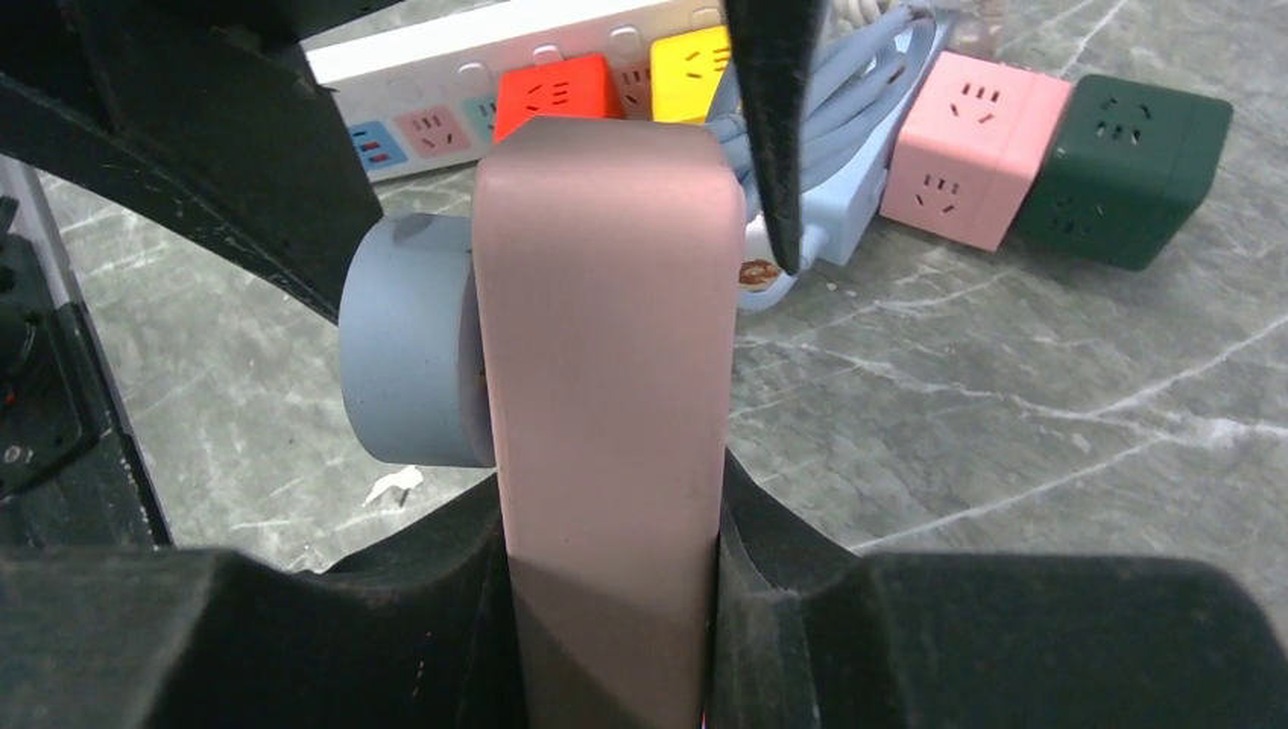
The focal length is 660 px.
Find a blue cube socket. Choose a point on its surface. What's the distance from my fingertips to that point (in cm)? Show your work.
Where the fingertips would meet: at (630, 444), depth ≈ 14.9 cm
Blue cube socket: at (377, 148), depth ≈ 40.1 cm
Forward = object depth − fingertip depth = 40.1 − 14.9 = 25.2 cm
Right of the fingertips ≈ -16.5 cm
Down from the fingertips ≈ -14.9 cm
Distance = √(forward² + right² + down²) = √(25.2² + (-16.5)² + (-14.9)²) = 33.6 cm
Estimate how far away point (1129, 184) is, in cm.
25.6
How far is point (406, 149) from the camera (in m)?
0.40
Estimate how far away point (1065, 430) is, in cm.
29.2
